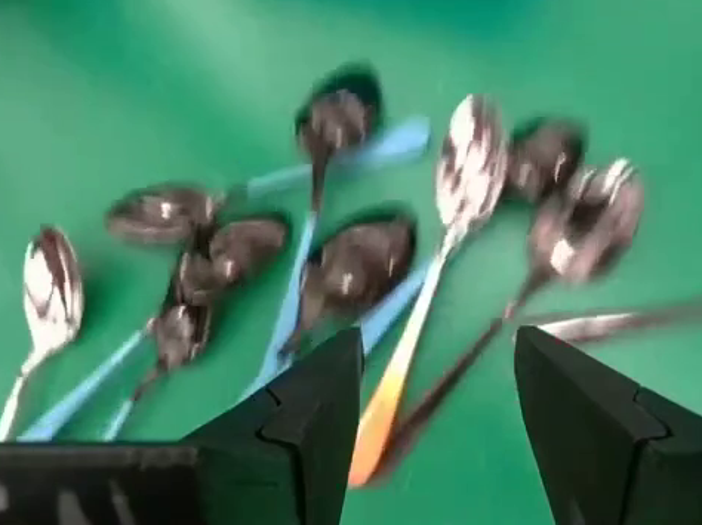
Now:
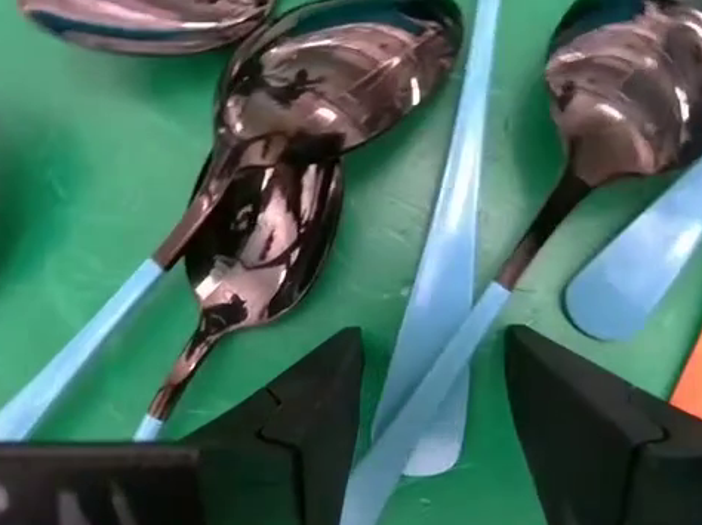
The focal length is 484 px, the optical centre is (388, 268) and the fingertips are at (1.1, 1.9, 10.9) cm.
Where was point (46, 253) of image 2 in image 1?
[107, 322]
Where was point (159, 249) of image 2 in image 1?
[147, 328]
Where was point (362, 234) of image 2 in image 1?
[241, 324]
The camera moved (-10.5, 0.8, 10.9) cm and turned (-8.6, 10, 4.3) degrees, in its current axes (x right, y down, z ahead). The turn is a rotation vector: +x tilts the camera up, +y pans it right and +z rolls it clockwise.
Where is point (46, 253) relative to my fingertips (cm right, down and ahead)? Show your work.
Same point in image 1: (107, 322)
Lens distortion: small
With the camera's turn undone = (107, 322) rotated by (8.6, -10, -4.3) degrees = (-14, 278)
Parallax in x = -14 - 46 = -60 px
Pixels from centre = -14 - 388 = -402 px
Depth = (focal length · move right - pixels from centre · move ahead) / parallax = (484 · (-10.5) - (-402) · 10.9) / (-60) = (-5082 - (-4381.8)) / (-60) = -700.2 / (-60) = 11.7 cm
Right of the camera = (x - centre x) · depth / focal length = (46 - 388) · 11.7 / 484 = -8.3 cm
Down from the camera = (y - centre y) · depth / focal length = (253 - 268) · 11.7 / 484 = -0.4 cm
Offset = (right, down, depth) - fingertips = (-8.3, -0.4, 11.7) - (1.1, 1.9, 10.9) = (-9.4, -2.3, 0.8) cm
Would closing now pinch that exact spot? no
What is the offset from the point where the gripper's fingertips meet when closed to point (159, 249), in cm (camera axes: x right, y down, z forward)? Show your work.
Same point in image 1: (147, 328)
Lens distortion: small
With the camera's turn undone = (147, 328) rotated by (8.6, -10, -4.3) degrees = (37, 281)
Parallax in x = 37 - 159 = -122 px
Pixels from centre = 37 - 388 = -351 px
Depth = (focal length · move right - pixels from centre · move ahead) / parallax = (484 · (-10.5) - (-351) · 10.9) / (-122) = (-5082 - (-3825.9)) / (-122) = -1256.1 / (-122) = 10.3 cm
Right of the camera = (x - centre x) · depth / focal length = (159 - 388) · 10.3 / 484 = -4.9 cm
Down from the camera = (y - centre y) · depth / focal length = (249 - 268) · 10.3 / 484 = -0.4 cm
Offset = (right, down, depth) - fingertips = (-4.9, -0.4, 10.3) - (1.1, 1.9, 10.9) = (-6.0, -2.3, -0.6) cm
Would closing now pinch that exact spot? no
